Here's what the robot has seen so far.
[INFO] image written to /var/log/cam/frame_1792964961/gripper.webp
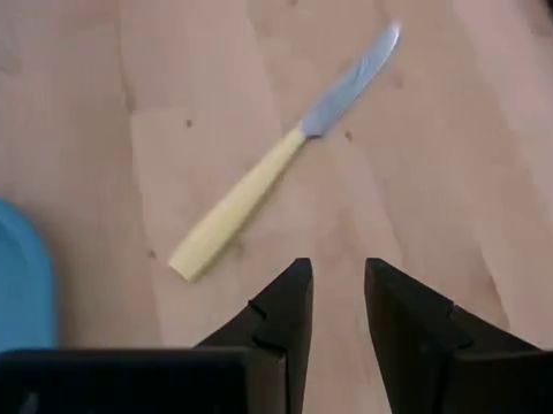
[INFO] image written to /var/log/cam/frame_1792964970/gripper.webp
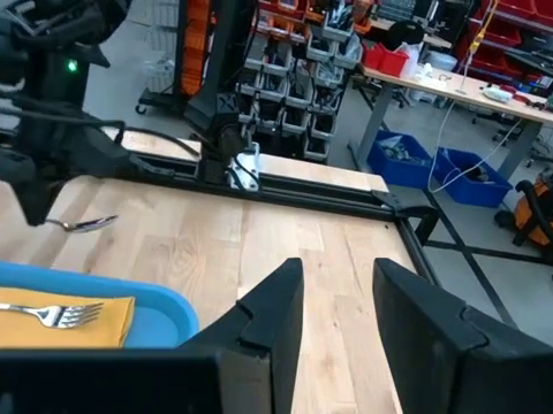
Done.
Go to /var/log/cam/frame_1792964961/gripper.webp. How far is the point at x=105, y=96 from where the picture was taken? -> 0.250m
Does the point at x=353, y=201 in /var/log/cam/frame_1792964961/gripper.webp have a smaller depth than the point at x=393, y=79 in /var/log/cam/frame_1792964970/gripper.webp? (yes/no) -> yes
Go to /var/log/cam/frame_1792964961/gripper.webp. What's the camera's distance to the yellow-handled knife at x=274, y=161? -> 0.227m
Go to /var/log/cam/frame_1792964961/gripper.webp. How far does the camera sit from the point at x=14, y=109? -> 0.250m
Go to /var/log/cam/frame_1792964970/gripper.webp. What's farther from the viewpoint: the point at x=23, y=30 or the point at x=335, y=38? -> the point at x=335, y=38
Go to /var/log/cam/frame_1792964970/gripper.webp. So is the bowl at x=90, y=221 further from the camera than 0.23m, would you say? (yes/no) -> yes
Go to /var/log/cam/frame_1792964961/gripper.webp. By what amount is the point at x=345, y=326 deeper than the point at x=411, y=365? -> 0.134m
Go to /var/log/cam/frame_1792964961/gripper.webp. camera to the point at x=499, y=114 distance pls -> 0.232m
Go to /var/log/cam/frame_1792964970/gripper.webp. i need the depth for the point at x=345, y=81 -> 2.159m
